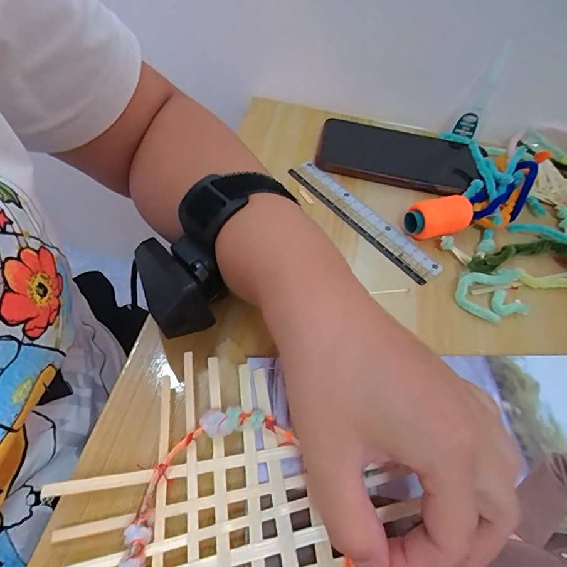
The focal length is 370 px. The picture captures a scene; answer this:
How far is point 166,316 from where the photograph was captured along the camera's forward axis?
21.1cm

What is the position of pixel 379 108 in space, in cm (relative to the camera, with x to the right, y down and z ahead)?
(11.6, -21.0, 44.9)

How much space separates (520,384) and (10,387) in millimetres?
279

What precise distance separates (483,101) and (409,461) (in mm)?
425

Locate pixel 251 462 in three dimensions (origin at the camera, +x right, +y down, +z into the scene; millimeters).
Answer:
(-16, 93, 194)

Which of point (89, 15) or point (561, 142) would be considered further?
point (561, 142)

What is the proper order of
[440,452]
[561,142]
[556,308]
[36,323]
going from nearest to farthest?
[440,452] < [36,323] < [556,308] < [561,142]

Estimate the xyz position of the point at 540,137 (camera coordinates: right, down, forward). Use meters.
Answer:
(0.261, -0.149, 0.380)

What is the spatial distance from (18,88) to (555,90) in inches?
16.82

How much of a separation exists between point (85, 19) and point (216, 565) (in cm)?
28.8

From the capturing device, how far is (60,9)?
0.19 metres

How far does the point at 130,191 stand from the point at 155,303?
0.344 feet

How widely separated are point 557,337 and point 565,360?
32mm

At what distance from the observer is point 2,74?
0.607 ft

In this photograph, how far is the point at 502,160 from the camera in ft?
1.23

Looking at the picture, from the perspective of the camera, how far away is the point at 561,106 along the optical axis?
38.3 centimetres

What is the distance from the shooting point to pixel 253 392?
212 mm

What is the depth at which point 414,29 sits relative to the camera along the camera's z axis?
26.4cm

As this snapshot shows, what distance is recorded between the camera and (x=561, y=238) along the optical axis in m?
0.31

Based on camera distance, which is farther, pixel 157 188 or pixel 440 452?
pixel 157 188

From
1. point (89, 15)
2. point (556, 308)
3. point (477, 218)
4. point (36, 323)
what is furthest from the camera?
point (477, 218)

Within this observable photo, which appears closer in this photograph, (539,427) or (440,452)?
(440,452)

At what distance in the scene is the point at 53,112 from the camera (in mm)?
214
